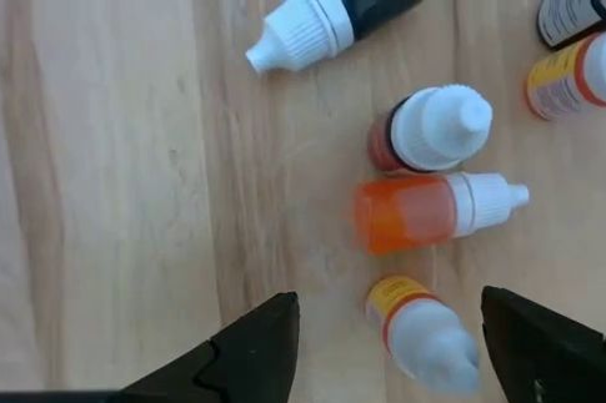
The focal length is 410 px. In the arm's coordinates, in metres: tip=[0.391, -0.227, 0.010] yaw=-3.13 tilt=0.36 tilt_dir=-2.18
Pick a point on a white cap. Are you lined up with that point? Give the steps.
White cap: pixel (422, 330)
Where the gripper would land: (387, 299)
Offset right in the image ≈ 0.001 m
Offset up in the image ≈ -0.002 m
Image right, in the arm's axes = (cos(yaw), sin(yaw)) = (cos(-3.13), sin(-3.13)) = (-1.000, -0.012)
Image up, in the arm's axes = (-sin(yaw), cos(yaw)) = (0.012, -1.000)
Move = offset right × image right + offset up × image up = 0.001 × (-1.000, -0.012) + (-0.002) × (0.012, -1.000) = (-0.001, 0.002) m
New position = tip + move = (0.391, -0.227) + (-0.001, 0.002) = (0.390, -0.225) m
Distance to move = √((-0.001)² + 0.002²) = 0.002 m
Lined up (within 0.02 m)? 0.002 < 0.02, so yes
